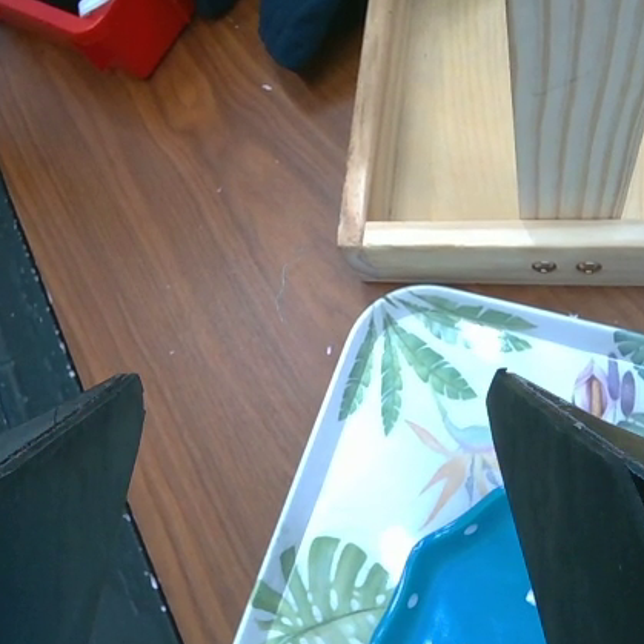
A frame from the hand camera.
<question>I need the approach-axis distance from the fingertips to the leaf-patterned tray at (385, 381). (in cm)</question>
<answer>11.0</answer>
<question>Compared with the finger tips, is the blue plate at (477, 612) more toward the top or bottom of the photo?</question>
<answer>bottom</answer>
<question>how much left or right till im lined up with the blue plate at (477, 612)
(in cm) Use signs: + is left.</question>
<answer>-7.6</answer>
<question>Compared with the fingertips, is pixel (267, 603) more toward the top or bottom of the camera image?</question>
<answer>bottom</answer>
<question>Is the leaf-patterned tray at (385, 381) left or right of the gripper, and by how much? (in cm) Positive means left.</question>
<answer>-3.9</answer>
